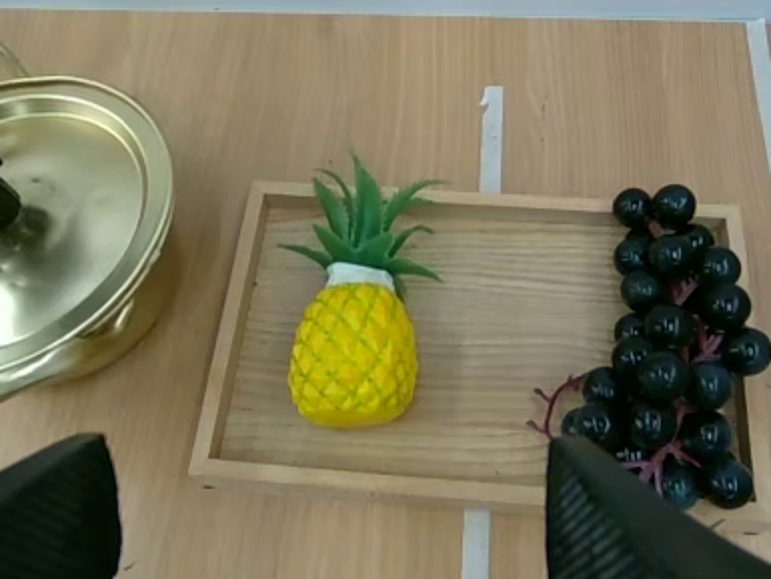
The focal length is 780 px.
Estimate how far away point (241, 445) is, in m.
0.375
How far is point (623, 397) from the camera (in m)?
0.340
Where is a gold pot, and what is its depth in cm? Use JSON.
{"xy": [27, 305], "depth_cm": 34.4}
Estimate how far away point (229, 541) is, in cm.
36.3
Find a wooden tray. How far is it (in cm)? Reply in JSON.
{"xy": [525, 305], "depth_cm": 40.1}
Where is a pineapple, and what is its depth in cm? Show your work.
Pixel: (353, 379)
Opposite edges: (358, 159), (366, 425)
Size in pixels = √((366 − 358)² + (425 − 159)²) = 266 px
True size ≈ 12.3 cm
Depth = focal length × true size / size in pixels = 780 × 12.3 / 266 = 36.1 cm
